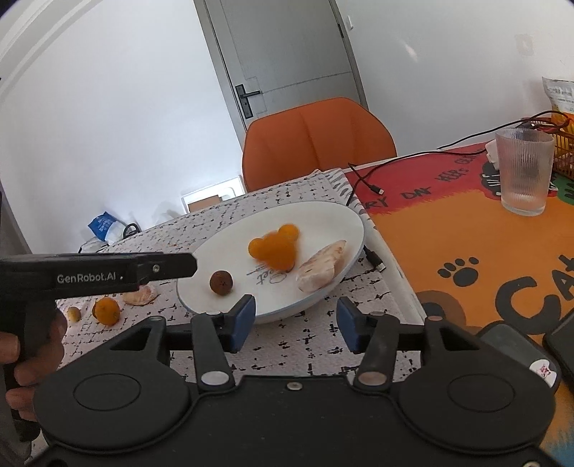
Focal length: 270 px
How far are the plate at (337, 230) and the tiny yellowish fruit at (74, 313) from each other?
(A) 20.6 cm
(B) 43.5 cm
B
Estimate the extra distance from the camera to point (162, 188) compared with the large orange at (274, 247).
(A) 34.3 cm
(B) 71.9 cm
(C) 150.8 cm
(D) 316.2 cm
C
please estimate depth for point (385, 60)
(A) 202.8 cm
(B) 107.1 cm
B
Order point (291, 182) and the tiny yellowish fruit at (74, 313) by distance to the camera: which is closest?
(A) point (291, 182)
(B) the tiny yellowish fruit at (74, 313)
B
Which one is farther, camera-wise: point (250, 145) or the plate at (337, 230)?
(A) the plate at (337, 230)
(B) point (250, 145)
B
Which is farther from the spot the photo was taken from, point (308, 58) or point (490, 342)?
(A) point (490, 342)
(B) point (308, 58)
B
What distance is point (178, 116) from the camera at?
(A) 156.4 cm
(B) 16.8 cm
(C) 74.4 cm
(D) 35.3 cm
A
